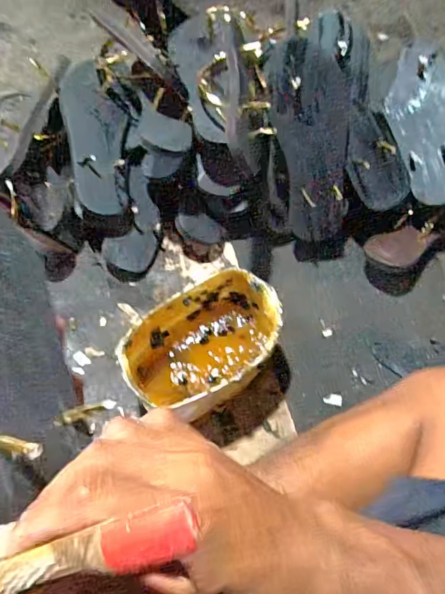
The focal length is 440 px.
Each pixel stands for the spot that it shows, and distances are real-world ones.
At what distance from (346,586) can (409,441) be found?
21.5 cm

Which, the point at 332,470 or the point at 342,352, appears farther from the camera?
the point at 342,352

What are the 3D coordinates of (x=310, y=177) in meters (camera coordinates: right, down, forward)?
(0.125, -0.169, 0.625)

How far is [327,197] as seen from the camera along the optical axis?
24.86 inches

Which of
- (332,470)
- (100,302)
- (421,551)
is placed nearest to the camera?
(421,551)

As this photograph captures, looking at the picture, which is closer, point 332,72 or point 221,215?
point 332,72

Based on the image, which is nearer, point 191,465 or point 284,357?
point 191,465

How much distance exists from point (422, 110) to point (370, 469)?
0.50 m

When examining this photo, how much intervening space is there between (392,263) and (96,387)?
0.46 m

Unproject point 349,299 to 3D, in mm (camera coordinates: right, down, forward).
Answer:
(188, 4, 652)

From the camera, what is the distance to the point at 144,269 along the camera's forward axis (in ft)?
2.14

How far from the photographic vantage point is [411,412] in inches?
15.79

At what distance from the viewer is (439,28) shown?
0.93 m

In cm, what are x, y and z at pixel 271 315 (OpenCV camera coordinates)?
(6.0, 2.2, 53.6)

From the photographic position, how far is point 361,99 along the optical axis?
0.59m

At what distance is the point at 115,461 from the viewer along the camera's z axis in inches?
7.86

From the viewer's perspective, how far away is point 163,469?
0.656 feet

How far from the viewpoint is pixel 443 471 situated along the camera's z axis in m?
0.37

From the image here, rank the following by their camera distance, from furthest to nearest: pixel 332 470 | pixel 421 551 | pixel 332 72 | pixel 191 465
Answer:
1. pixel 332 72
2. pixel 332 470
3. pixel 421 551
4. pixel 191 465

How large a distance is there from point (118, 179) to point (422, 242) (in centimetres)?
45.1

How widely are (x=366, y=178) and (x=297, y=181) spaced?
97mm

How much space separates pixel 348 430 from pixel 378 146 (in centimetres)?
38.4

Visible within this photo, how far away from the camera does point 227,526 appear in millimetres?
190
